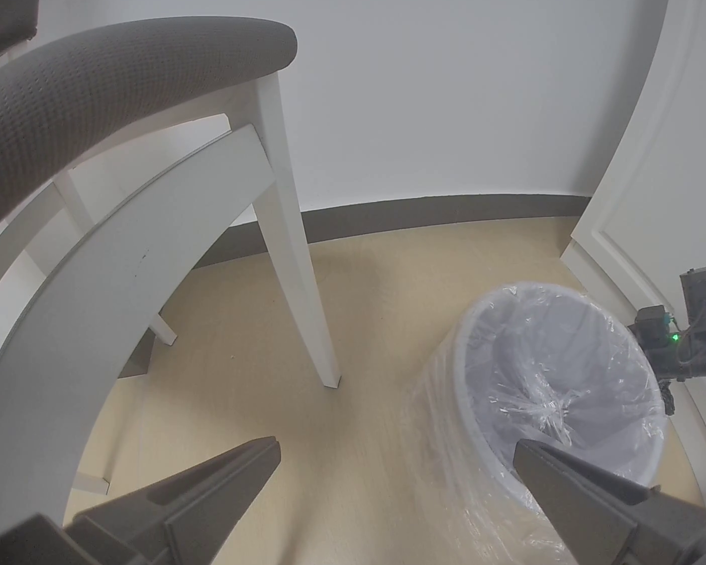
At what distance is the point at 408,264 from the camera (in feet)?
2.015

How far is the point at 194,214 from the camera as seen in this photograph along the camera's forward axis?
0.355 feet

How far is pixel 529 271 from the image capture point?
0.582 meters

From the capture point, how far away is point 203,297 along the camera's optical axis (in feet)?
1.909

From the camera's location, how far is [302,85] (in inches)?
16.83

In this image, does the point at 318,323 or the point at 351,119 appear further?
the point at 351,119

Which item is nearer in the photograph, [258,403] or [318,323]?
[318,323]

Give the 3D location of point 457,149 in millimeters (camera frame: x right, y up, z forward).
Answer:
(240, 330, 566)

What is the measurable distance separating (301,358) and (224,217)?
37.5cm

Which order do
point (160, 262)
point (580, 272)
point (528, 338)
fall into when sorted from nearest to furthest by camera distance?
1. point (160, 262)
2. point (528, 338)
3. point (580, 272)

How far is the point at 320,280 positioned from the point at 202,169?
1.599 ft

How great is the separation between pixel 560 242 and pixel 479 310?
713 millimetres

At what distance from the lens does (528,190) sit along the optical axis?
0.678 meters

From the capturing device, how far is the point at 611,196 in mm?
403

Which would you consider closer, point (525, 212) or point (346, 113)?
point (346, 113)

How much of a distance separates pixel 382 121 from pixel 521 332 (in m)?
0.485

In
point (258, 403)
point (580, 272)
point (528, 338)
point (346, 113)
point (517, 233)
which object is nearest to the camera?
point (528, 338)

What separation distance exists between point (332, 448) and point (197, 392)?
0.271m

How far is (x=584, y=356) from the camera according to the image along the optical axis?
8.68 inches

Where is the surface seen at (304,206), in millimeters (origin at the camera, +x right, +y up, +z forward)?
(-118, 180, 617)

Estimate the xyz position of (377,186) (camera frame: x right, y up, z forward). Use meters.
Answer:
(0.055, 0.233, 0.612)

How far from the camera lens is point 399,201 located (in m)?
0.647

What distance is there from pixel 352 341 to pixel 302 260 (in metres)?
0.289
